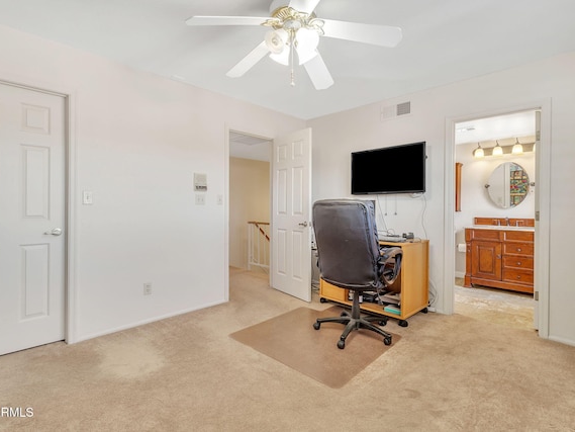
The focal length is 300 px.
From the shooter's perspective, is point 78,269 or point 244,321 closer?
point 78,269

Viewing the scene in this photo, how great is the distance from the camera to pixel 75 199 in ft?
7.97

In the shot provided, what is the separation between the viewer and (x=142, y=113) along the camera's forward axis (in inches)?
110

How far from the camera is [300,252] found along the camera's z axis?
3.65 m

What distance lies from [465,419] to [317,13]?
98.4 inches

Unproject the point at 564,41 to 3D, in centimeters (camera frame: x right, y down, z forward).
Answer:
(211, -132, 235)

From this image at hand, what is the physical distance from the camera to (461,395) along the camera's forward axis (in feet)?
5.83

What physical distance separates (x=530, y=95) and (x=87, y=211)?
12.8 feet

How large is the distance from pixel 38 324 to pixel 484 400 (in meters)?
3.10

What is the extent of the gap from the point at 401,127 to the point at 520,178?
241 cm

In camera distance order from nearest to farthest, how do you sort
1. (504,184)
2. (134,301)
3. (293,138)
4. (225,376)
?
(225,376), (134,301), (293,138), (504,184)

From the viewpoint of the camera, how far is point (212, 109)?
3339 millimetres

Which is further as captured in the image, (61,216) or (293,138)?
(293,138)

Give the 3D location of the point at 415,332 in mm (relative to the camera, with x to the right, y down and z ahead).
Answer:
(1125, 1020, 2690)

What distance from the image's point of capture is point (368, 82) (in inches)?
122

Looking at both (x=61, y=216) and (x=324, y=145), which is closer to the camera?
(x=61, y=216)

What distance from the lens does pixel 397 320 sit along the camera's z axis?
2.93 meters

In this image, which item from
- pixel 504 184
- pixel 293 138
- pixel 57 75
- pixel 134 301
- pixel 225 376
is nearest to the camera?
pixel 225 376

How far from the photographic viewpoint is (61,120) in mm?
2413

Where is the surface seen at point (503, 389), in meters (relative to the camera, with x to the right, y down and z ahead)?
(1.30, 1.04, 1.84)

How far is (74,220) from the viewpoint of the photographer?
2.42 metres

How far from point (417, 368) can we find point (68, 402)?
83.8 inches

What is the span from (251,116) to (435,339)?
9.93ft
